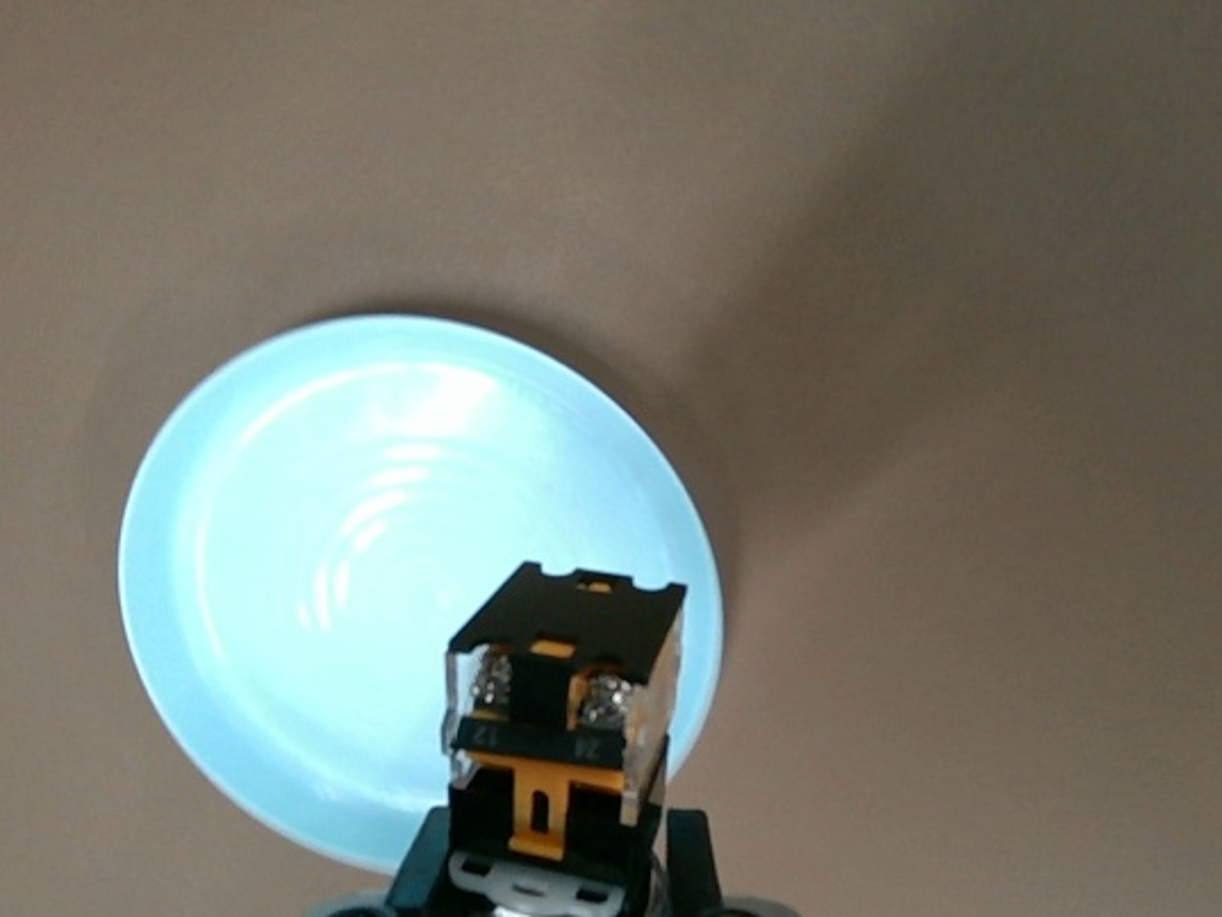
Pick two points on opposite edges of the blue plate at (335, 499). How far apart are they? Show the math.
Physical size ≈ 17.8 cm
Edge pixels: (141, 672), (677, 480)
Size in pixels = sqrt((677 - 141)^2 + (672 - 480)^2) = 569 px
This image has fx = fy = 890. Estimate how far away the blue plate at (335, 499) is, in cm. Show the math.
Depth = focal length * physical size / size in pixels = 890 * 17.8 / 569 = 27.8 cm
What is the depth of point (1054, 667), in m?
0.284
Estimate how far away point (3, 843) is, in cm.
32.7
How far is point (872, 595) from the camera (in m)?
0.278
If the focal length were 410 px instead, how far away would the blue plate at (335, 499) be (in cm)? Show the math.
Depth = focal length * physical size / size in pixels = 410 * 17.8 / 569 = 12.8 cm
